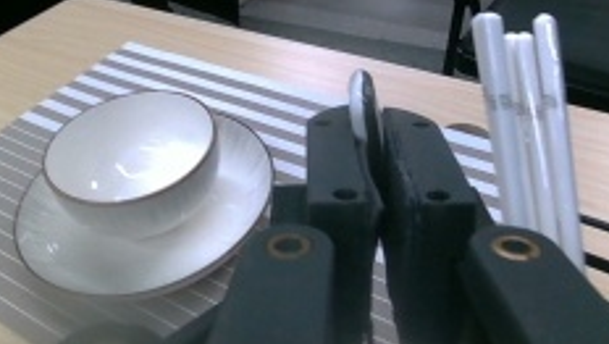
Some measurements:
The spot at (578,164) is how far from the camera in cm? Roughly is fine. Answer in a sentence.
Answer:
The depth at the spot at (578,164) is 43 cm.
Find the real distance, not the image one, between the spot at (326,24) and the spot at (290,140). I need it in cm. Roughly is fine. Answer in a sentence.
Answer:
The real-world distance between the spot at (326,24) and the spot at (290,140) is approximately 152 cm.
What's the distance from my viewpoint to the spot at (169,274) in cm? Roughly is fine. Answer in a sentence.
Answer:
In camera coordinates, the spot at (169,274) has a depth of 38 cm.
Please identify which of the spot at (17,156) and the spot at (555,77) is nearest the camera. Answer in a sentence.
Answer:
Of the spot at (17,156) and the spot at (555,77), the one in front from the camera's view is the spot at (555,77).
Looking at this photo, what's the depth of the spot at (324,177) in cm? Roughly is fine. Answer in a sentence.
Answer:
Along the camera's viewing axis, the spot at (324,177) is 8 cm out.
How much distance separates the camera from the spot at (290,140) in cm? Roughly is fine. Answer in a sentence.
Answer:
The spot at (290,140) lies at roughly 48 cm from the camera.
What's the depth to the spot at (326,24) in cm? Roughly is fine. Answer in a sentence.
Answer:
Along the camera's viewing axis, the spot at (326,24) is 192 cm out.
